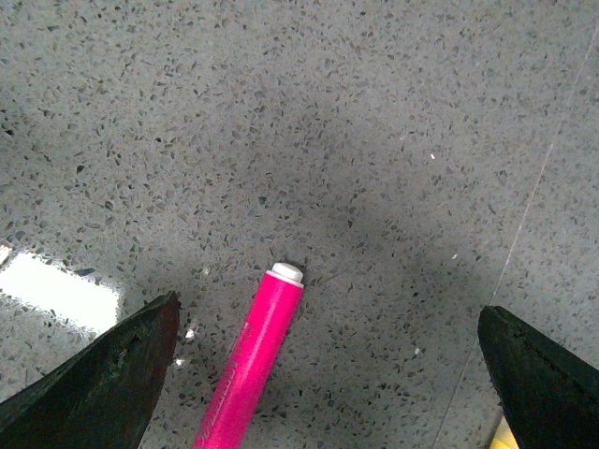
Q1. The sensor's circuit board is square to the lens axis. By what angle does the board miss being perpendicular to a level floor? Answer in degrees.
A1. 75

